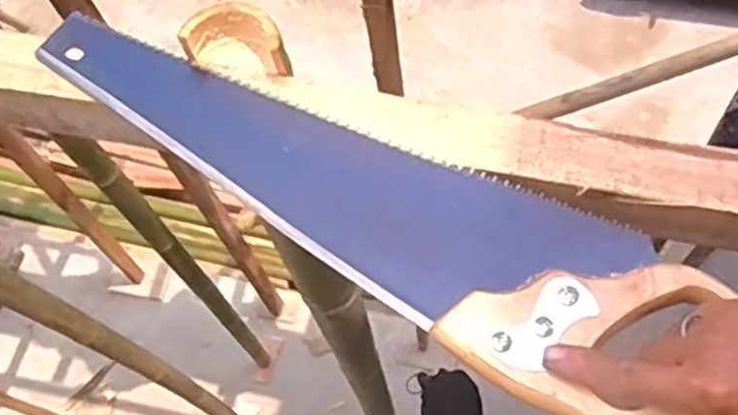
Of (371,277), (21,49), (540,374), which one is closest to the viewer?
(540,374)

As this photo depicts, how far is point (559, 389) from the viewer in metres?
0.419

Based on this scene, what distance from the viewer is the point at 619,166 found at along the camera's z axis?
0.520m

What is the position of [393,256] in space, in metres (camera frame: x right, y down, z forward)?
(0.015, 0.030, 0.486)

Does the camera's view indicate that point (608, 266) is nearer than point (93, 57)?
Yes

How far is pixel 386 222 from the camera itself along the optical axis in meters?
0.497

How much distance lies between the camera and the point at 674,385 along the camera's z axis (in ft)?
1.269

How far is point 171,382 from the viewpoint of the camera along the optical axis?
9.123 feet

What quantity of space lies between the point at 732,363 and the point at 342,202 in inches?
9.76

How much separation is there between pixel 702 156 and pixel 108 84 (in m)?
0.413

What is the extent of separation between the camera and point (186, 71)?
575 mm

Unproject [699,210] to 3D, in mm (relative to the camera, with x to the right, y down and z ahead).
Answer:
(216, 2, 507)

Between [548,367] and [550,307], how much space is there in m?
0.037

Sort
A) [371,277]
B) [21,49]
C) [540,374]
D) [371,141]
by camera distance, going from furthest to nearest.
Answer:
[21,49] > [371,141] > [371,277] > [540,374]

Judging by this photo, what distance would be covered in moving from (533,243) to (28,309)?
1564 mm

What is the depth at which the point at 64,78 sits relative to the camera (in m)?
0.575

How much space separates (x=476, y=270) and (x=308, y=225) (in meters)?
0.110

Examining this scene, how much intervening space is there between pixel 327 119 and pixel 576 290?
0.208m

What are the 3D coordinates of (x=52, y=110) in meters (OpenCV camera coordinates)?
(-0.236, -0.072, 0.598)

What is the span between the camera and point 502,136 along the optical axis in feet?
1.751

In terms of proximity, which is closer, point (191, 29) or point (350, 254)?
point (350, 254)

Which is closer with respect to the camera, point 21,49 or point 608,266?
point 608,266

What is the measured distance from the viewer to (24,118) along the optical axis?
0.622m
